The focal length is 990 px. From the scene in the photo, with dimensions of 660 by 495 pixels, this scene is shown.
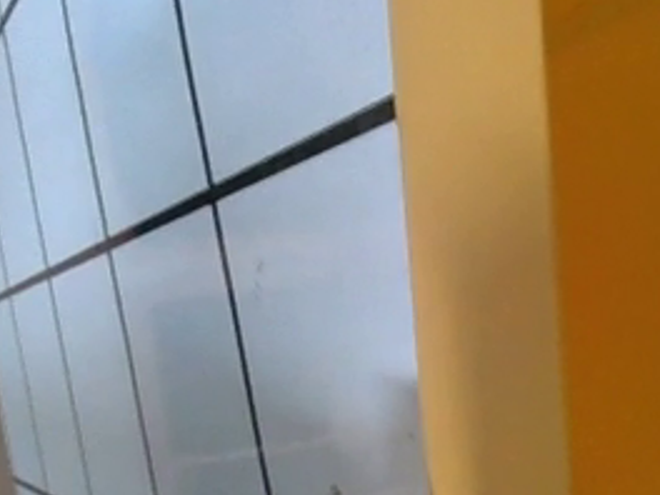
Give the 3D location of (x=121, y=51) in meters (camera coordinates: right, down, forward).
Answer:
(-0.055, -0.053, 0.280)

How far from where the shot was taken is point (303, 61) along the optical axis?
18.3cm

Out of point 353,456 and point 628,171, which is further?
point 353,456

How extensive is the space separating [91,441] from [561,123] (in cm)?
31.4

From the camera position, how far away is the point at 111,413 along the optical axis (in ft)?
1.18

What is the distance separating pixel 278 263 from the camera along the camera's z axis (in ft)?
0.68

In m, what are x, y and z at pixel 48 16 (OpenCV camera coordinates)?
(-0.092, -0.077, 0.348)

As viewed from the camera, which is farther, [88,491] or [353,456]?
[88,491]

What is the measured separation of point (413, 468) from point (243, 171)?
79 mm

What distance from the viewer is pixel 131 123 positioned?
28.4 cm

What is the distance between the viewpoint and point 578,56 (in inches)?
4.52

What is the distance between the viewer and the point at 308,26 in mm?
179

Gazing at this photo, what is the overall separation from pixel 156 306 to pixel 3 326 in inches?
10.73

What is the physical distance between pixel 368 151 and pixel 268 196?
0.04 metres

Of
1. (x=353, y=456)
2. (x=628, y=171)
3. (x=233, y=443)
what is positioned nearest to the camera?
(x=628, y=171)

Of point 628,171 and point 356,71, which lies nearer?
point 628,171

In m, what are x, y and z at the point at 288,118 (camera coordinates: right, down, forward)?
(-0.007, -0.024, 0.192)

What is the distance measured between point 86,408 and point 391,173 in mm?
262

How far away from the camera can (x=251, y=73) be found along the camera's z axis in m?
0.20

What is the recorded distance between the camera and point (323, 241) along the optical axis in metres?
0.19

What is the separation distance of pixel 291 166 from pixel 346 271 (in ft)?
0.09

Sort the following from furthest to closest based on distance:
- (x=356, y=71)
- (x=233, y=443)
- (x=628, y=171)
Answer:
1. (x=233, y=443)
2. (x=356, y=71)
3. (x=628, y=171)

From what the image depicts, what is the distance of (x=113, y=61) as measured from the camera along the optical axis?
28.9cm
